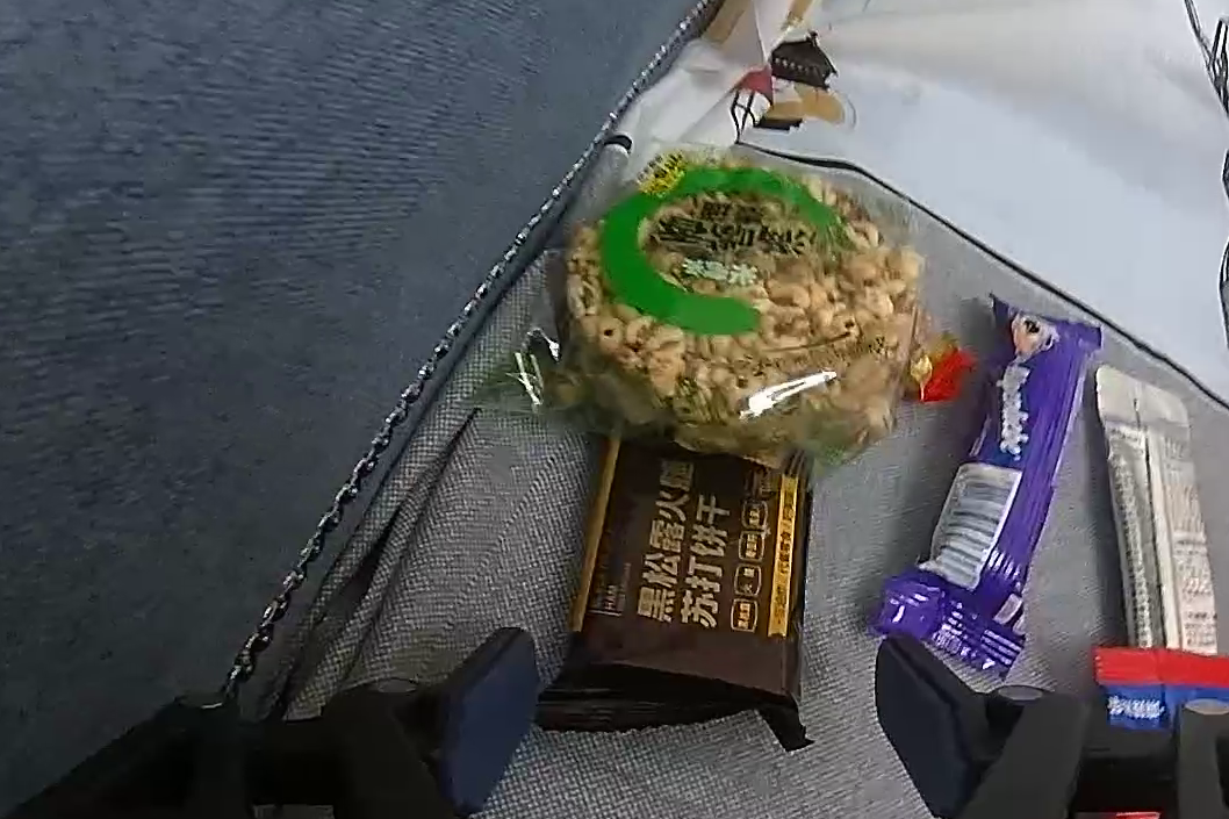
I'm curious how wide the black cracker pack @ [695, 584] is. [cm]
4.5 centimetres.
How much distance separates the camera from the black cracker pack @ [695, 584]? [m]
0.171 metres.
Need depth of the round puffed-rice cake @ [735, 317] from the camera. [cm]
17.8 centimetres.
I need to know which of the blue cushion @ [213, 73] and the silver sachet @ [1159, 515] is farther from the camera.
The silver sachet.
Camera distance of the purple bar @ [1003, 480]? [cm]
20.4 centimetres.
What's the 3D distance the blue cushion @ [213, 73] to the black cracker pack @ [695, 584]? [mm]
130 millimetres.
